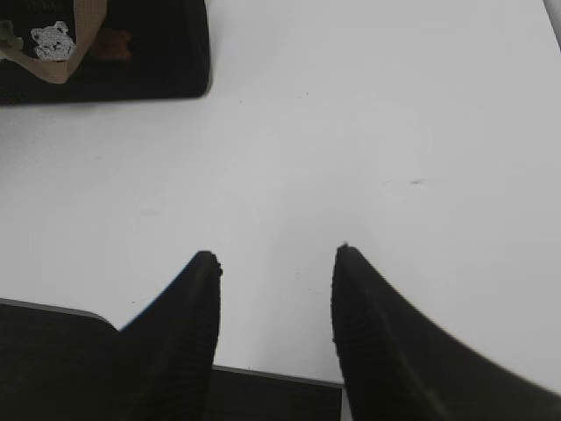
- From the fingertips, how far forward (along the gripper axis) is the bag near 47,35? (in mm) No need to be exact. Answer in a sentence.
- Along the gripper's pointing direction, the bag near 47,35 lies ahead of the fingertips by 308mm.
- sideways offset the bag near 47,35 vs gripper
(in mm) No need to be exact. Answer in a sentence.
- The side-to-side move that centers the gripper on the bag near 47,35 is 195mm left.
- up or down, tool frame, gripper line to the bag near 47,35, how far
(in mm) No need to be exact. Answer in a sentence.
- The TCP, moving up or down in the tool frame to center on the bag near 47,35, needs to go 43mm up.
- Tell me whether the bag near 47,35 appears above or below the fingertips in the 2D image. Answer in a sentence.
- In the 2D image, the bag near 47,35 is above the fingertips.
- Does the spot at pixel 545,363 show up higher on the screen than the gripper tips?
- No.
